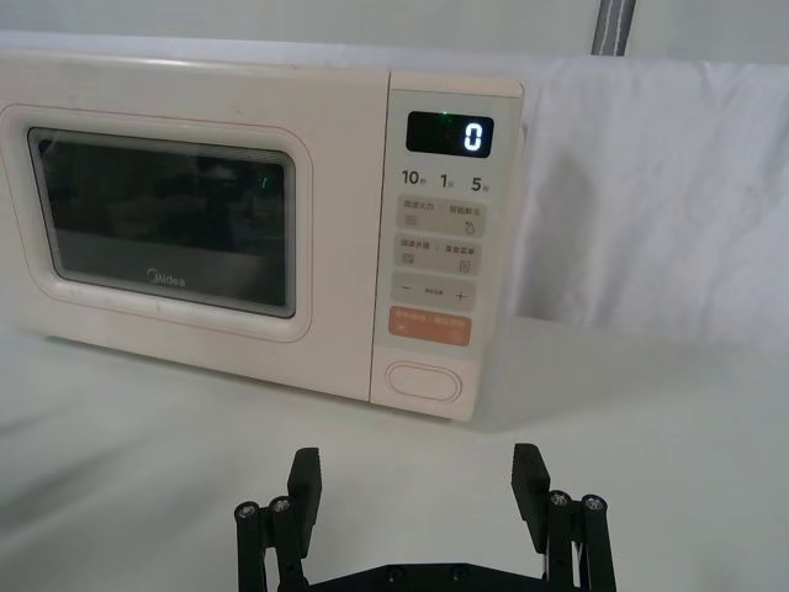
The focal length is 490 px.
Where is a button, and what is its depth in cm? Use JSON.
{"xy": [412, 379], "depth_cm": 36.8}
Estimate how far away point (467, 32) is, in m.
0.78
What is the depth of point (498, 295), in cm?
35.2
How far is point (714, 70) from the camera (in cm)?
52.9
